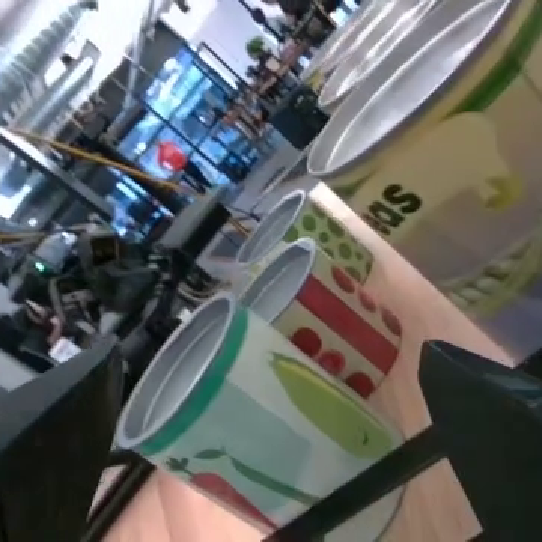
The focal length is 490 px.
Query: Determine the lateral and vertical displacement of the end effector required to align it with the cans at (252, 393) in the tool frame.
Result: left: 0.5 centimeters, down: 3.3 centimeters
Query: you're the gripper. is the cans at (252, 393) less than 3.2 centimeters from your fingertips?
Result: no
